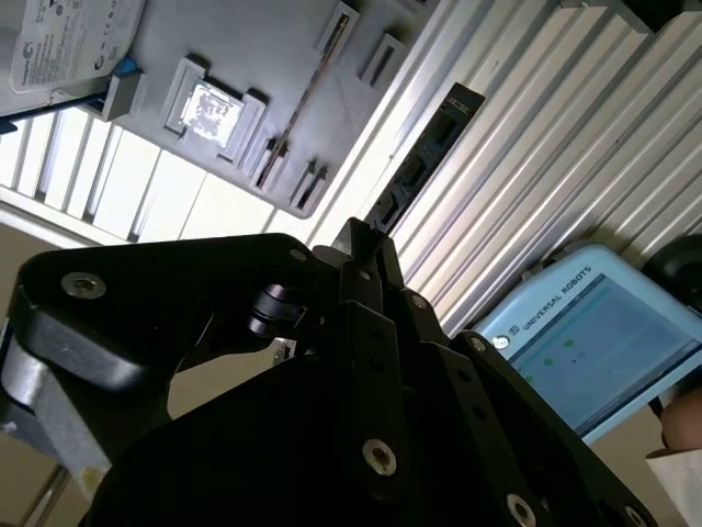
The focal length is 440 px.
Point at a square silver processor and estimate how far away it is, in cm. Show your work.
Location: (211, 114)
Edge pixels: (187, 100), (235, 125)
Apparent size = √((235 - 187)² + (125 - 100)²) = 54 px
Physical size ≈ 3.7 cm
Distance from the camera = focal length × physical size / apparent size = 440 × 3.7 / 54 = 30.1 cm
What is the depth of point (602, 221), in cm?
39.3
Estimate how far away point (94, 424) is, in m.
0.064
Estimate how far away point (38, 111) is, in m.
0.238
